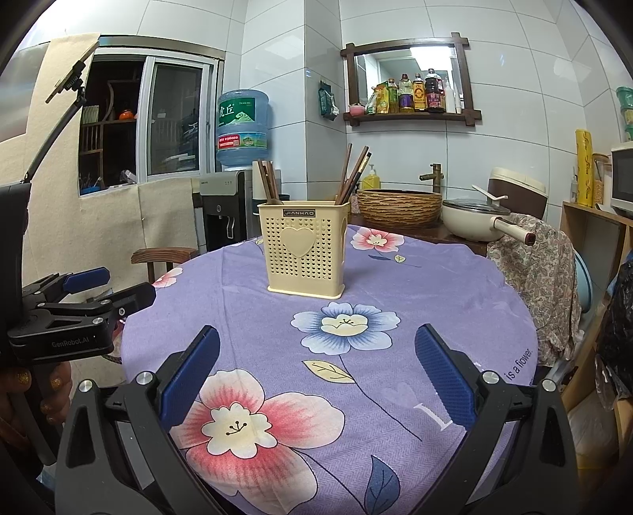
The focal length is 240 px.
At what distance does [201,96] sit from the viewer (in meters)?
1.04

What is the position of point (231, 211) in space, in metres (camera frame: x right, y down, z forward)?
(-0.378, -0.197, 1.035)

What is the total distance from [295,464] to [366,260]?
1.605 feet

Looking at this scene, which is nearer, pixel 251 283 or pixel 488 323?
pixel 488 323

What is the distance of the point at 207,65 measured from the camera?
97.4 cm

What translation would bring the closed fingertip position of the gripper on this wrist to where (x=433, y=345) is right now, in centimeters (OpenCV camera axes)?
(4.9, 0.2, -3.7)

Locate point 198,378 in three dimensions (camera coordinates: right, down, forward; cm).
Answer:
(-4.8, 5.0, 8.2)

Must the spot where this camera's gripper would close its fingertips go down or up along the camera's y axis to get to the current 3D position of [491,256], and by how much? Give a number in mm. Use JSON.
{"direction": "up", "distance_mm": 34}

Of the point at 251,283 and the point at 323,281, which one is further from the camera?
the point at 251,283

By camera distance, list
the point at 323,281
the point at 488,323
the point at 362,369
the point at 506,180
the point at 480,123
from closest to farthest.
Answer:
1. the point at 362,369
2. the point at 488,323
3. the point at 323,281
4. the point at 506,180
5. the point at 480,123

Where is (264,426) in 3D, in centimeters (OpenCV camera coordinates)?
(-4.4, 14.6, 16.9)

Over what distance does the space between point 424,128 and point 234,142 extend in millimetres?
968

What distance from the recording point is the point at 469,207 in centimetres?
69.8

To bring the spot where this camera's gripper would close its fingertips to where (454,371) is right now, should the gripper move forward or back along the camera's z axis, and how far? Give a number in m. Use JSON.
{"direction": "back", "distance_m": 0.058}

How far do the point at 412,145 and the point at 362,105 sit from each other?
0.39 metres

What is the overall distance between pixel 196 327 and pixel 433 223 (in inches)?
39.93

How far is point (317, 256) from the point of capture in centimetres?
38.7

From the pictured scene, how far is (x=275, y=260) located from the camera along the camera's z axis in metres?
0.41

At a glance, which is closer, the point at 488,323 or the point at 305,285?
the point at 488,323

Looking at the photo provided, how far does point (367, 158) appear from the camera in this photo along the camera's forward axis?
1.266 ft

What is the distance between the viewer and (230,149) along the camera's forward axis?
1.01 m

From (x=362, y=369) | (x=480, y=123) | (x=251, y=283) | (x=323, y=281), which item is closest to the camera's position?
(x=362, y=369)

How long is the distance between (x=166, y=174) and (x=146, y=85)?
19.88 inches

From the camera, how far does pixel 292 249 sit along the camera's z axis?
15.52 inches

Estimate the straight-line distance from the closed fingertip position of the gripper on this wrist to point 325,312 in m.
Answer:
0.24

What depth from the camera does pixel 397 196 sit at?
2.835 ft

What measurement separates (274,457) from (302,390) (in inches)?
3.19
